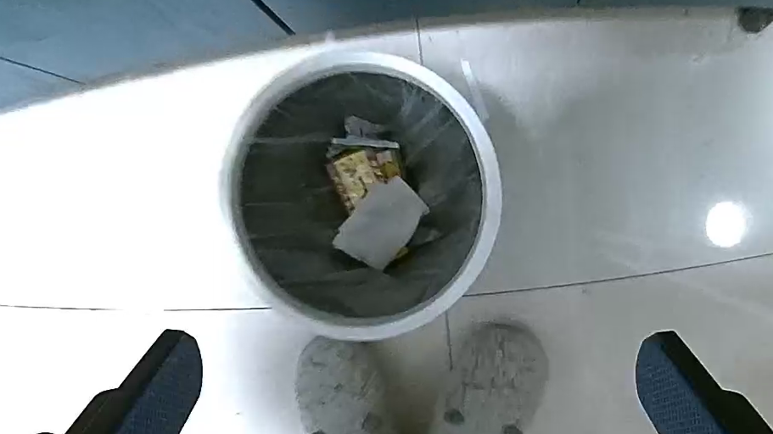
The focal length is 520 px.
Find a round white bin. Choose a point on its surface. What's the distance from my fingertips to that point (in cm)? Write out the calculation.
Where the fingertips would meet: at (425, 329), depth ≈ 12.9 cm
Round white bin: at (282, 204), depth ≈ 53.1 cm
Ahead = object depth - fingertip depth = 53.1 - 12.9 = 40.2 cm
Right of the fingertips ≈ -14.4 cm
Down from the fingertips ≈ -1.7 cm
Distance = √(ahead² + right² + down²) = √(40.2² + (-14.4)² + (-1.7)²) = 42.7 cm
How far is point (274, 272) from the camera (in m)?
0.466
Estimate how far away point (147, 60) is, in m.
0.607
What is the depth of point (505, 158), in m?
0.689
